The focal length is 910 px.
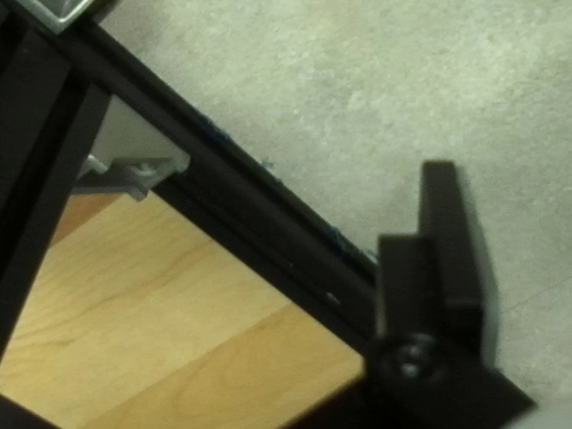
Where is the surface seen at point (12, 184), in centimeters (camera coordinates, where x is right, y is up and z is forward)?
(-5.8, 0.7, 19.9)

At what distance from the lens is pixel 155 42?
253mm

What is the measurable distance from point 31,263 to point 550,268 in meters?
0.179

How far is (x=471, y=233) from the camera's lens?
0.410 ft

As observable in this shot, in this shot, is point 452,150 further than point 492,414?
Yes

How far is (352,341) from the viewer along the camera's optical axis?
303 millimetres

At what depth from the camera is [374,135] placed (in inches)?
10.65

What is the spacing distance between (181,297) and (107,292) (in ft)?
0.083

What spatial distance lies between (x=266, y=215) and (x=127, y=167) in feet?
0.164

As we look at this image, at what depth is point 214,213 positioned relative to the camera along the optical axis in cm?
27.1

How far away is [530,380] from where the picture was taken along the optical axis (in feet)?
1.126

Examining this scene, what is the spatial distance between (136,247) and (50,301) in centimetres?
4.3

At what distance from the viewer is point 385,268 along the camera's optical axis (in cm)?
13.2

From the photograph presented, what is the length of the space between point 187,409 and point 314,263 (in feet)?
0.364

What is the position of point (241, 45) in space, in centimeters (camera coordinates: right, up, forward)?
(-1.2, 4.7, 25.3)

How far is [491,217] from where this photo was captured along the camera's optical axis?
0.950ft

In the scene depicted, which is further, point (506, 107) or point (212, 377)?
point (212, 377)

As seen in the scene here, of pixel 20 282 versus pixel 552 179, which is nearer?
pixel 20 282

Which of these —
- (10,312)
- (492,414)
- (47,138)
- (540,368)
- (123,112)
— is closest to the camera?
(492,414)

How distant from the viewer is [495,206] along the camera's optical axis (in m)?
0.286

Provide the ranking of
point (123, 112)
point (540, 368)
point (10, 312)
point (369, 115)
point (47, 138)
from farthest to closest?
point (540, 368)
point (369, 115)
point (123, 112)
point (47, 138)
point (10, 312)

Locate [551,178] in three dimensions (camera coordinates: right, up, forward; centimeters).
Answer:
(8.2, 1.1, 27.8)

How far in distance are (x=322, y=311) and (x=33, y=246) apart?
0.122 m
